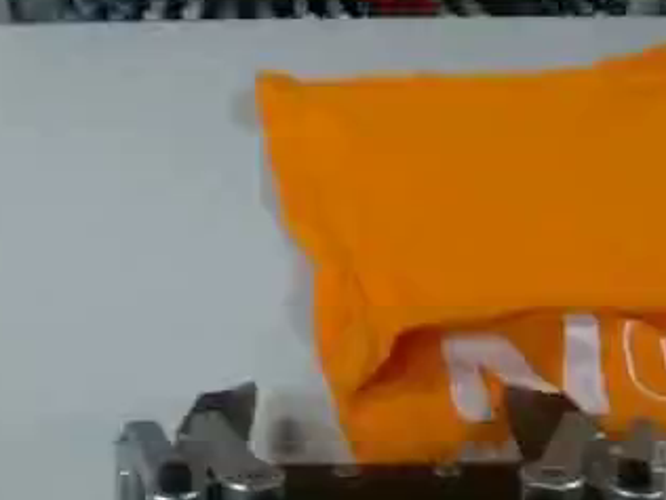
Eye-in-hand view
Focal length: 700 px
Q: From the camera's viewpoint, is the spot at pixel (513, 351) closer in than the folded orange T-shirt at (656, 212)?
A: yes
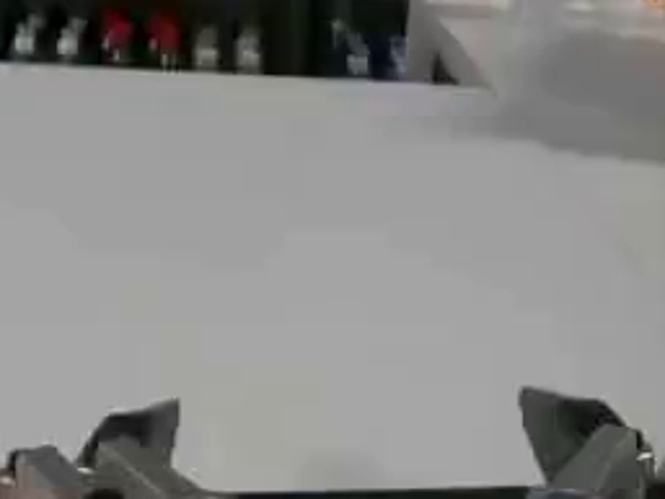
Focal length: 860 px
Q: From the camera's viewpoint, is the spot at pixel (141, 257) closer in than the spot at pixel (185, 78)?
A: yes
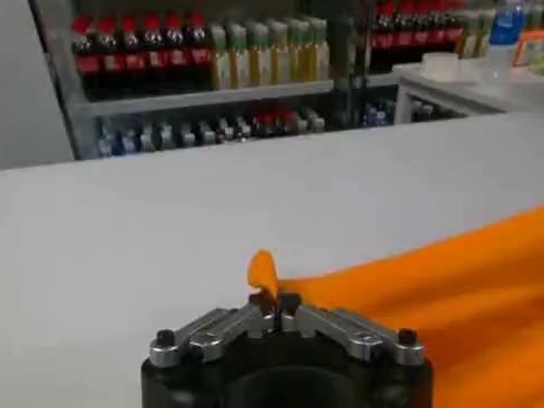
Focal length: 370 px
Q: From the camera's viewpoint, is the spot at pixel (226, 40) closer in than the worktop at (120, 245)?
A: no
